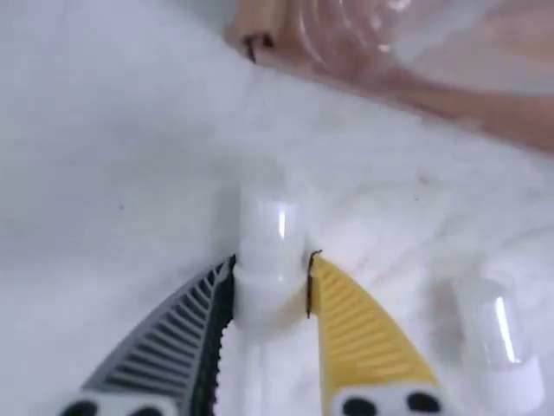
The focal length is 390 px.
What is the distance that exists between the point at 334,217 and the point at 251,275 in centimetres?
3.3

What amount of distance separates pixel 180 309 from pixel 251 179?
1.66 inches

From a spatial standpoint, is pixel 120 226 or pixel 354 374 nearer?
pixel 354 374

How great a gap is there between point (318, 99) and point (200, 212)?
49 millimetres

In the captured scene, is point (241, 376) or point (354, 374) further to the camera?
point (241, 376)

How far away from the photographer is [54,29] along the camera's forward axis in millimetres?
102

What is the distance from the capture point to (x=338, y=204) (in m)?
0.124

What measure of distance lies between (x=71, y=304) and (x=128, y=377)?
0.053 metres

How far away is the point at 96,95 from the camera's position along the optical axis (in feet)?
0.352

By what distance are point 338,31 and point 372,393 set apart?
0.299ft

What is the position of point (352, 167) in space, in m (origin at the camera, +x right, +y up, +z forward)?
(0.023, 0.013, 0.122)

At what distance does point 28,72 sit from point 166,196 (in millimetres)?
48

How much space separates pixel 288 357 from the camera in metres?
0.139

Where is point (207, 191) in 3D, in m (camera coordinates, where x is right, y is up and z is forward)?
(-0.021, 0.005, 0.117)

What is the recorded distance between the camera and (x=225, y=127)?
0.112m

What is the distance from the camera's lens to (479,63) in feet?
0.374

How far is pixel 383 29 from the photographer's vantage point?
0.359ft

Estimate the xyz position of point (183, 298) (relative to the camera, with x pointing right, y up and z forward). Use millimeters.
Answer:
(-26, -25, 108)

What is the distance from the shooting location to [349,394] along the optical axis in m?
0.079

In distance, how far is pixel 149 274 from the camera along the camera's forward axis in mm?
124
